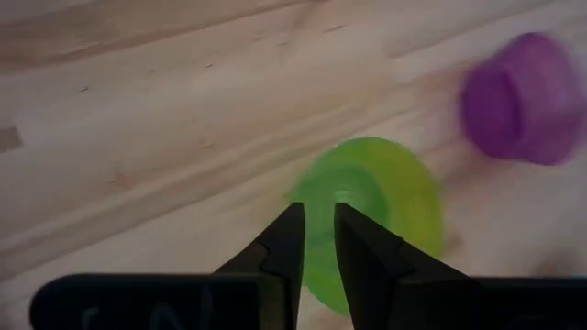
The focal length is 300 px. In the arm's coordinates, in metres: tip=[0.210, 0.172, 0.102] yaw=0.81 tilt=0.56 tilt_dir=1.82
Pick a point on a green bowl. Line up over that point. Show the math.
Green bowl: pixel (370, 175)
Spot straight below the gripper: (261, 212)
Gap right in the image ≈ 0.090 m
Gap up in the image ≈ 0.029 m
Image right, in the arm's axes = (cos(yaw), sin(yaw)) = (cos(0.81), sin(0.81)) = (0.689, 0.724)
Image up, in the arm's axes = (-sin(yaw), cos(yaw)) = (-0.724, 0.689)
Move = gap right × image right + gap up × image up = 0.090 × (0.689, 0.724) + 0.029 × (-0.724, 0.689) = (0.041, 0.085) m
New position = tip + move = (0.210, 0.172) + (0.041, 0.085) = (0.251, 0.257) m
Length of the move = √(0.041² + 0.085²) = 0.094 m
Lined up before the move (within 0.02 m)? 0.094 ≥ 0.02, so no
